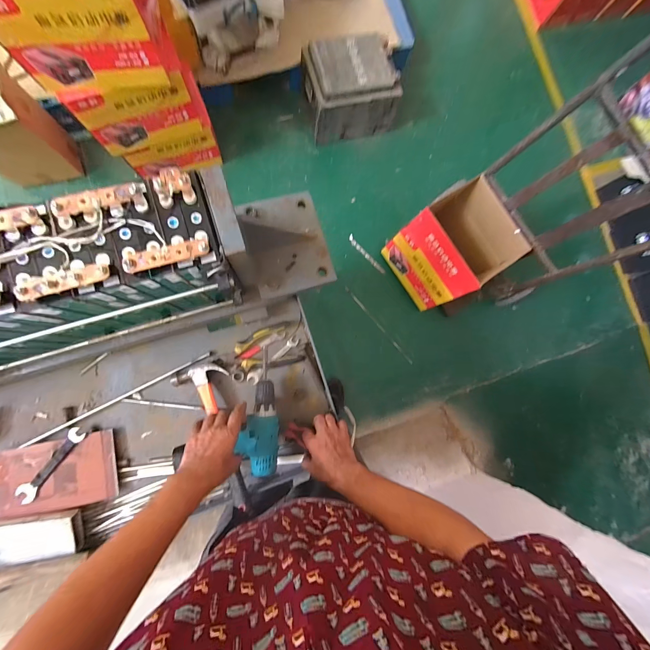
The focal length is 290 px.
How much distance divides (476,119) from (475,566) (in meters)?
1.942

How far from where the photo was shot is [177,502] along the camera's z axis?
0.401m

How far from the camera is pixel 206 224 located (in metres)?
0.402

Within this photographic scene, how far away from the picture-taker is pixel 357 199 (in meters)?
1.451

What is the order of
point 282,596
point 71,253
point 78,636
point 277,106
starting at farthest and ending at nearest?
point 277,106 → point 71,253 → point 78,636 → point 282,596

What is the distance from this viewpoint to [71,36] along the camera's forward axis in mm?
738

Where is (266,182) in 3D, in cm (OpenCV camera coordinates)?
(-28.1, -68.4, 140.5)

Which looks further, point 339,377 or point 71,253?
point 339,377

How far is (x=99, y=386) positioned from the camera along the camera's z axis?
63.3 centimetres

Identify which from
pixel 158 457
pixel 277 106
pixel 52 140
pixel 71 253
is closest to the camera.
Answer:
pixel 71 253

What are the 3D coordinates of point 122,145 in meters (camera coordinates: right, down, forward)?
(-0.744, -0.662, 1.078)

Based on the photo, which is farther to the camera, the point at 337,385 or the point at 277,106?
the point at 277,106

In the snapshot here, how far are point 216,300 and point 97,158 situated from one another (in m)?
1.318

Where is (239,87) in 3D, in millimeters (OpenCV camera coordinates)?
(-414, -1146, 1412)

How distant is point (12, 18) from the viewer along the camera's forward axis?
68.0 centimetres

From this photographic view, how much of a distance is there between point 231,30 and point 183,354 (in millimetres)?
1390

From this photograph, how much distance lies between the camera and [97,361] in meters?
0.634

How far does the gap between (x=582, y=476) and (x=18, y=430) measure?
2385 millimetres

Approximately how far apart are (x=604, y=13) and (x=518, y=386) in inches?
79.41

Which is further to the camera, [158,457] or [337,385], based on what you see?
[337,385]

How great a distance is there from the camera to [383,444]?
1.342 m

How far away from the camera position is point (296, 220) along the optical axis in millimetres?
607

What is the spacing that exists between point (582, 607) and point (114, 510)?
30.75 inches
